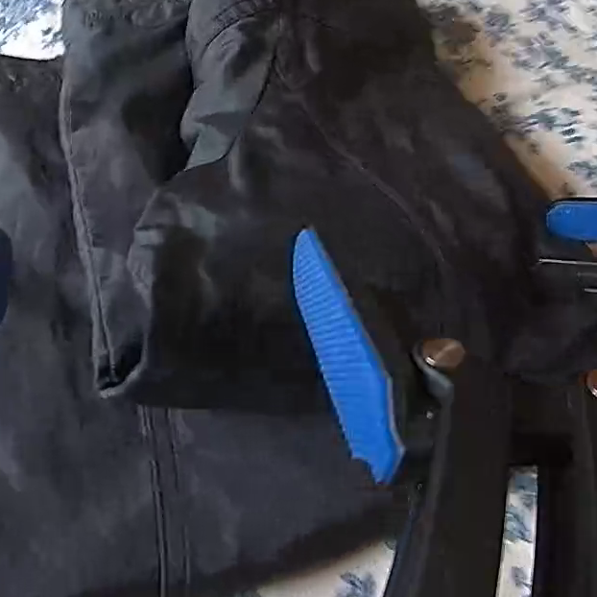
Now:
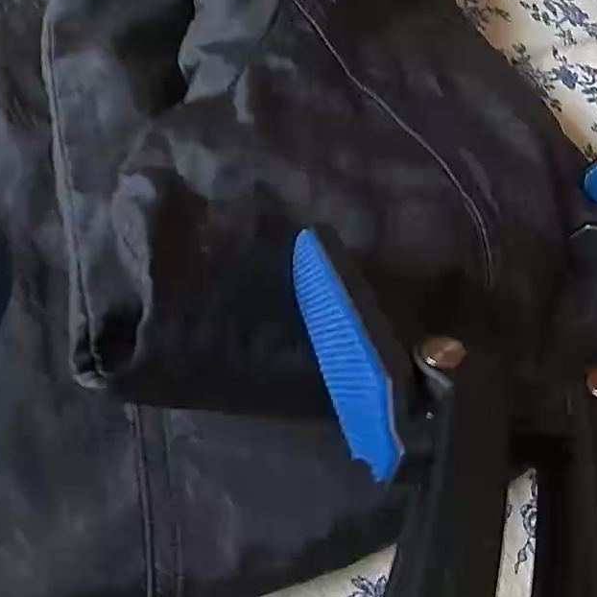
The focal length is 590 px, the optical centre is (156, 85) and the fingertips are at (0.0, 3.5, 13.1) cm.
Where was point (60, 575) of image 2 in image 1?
[88, 568]
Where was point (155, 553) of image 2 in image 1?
[167, 548]
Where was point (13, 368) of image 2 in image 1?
[44, 388]
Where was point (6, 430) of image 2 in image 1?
[39, 442]
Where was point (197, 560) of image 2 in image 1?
[202, 554]
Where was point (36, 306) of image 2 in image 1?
[62, 340]
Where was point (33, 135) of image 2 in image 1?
[55, 198]
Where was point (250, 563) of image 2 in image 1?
[246, 558]
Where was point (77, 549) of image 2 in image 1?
[101, 545]
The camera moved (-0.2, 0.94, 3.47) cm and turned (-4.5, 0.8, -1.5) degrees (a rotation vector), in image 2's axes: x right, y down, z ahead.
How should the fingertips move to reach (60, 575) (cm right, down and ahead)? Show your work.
Match in image 1: (88, 568)
Lens distortion: too large to triangulate
Depth ~ 11.3 cm
Right of the camera ~ -2.5 cm
Down from the camera ~ 12.9 cm
From the fingertips = (right, down, depth) - fingertips = (-2.5, 12.9, 11.3) - (0.0, 3.5, 13.1) = (-2.5, 9.4, -1.8) cm
Between the fingers? no
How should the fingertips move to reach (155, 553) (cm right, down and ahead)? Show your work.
Match in image 1: (167, 548)
Lens distortion: too large to triangulate
Depth ~ 11.8 cm
Right of the camera ~ 0.0 cm
Down from the camera ~ 12.2 cm
From the fingertips = (right, down, depth) - fingertips = (0.0, 12.2, 11.8) - (0.0, 3.5, 13.1) = (0.0, 8.7, -1.3) cm
Between the fingers? no
